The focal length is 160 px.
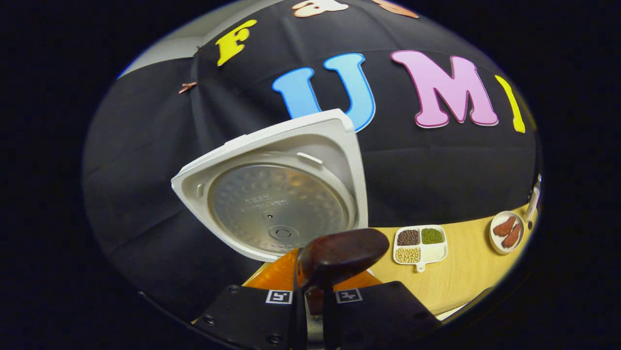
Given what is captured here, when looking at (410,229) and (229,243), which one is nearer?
(229,243)

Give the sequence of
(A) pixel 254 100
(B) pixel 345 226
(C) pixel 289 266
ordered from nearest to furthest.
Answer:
(C) pixel 289 266
(B) pixel 345 226
(A) pixel 254 100

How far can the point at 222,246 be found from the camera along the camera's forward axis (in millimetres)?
737

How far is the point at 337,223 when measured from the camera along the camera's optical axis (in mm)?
174

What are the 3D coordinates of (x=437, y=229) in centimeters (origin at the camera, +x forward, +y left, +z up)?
(33.1, -37.8, -17.4)

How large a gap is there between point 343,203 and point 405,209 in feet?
1.488

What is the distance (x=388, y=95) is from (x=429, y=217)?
0.498 m

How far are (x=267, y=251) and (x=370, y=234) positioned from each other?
0.221 m

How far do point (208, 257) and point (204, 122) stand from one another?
86.5cm

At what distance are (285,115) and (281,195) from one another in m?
0.485

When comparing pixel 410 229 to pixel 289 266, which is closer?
pixel 289 266

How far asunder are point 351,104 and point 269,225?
16.69 inches

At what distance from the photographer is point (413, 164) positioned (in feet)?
1.348

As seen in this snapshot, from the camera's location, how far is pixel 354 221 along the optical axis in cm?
16.7

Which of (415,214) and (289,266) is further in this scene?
(415,214)

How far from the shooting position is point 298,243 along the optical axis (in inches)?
8.01

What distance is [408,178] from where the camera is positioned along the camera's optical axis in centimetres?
43.4

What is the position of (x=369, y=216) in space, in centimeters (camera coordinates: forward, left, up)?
(55.1, -22.2, -16.3)

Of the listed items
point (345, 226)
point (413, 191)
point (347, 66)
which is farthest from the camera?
point (413, 191)

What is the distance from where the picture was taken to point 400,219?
50.3cm

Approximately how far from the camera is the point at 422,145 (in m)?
0.373

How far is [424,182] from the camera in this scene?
0.414 meters

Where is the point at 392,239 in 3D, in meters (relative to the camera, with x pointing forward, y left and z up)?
(0.392, -0.244, -0.209)
